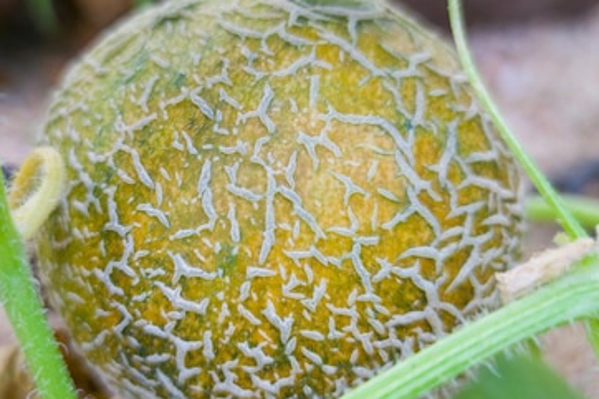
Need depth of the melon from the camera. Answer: 0.397 m
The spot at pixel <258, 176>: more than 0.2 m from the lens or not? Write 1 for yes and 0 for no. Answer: 1
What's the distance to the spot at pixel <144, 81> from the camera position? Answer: 0.420 m
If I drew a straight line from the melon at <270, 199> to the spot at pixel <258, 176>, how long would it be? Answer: 0.008 m
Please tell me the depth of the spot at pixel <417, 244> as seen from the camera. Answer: 0.399 m
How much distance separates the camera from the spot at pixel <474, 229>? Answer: 0.408 m
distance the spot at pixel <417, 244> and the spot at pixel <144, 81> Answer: 0.091 m
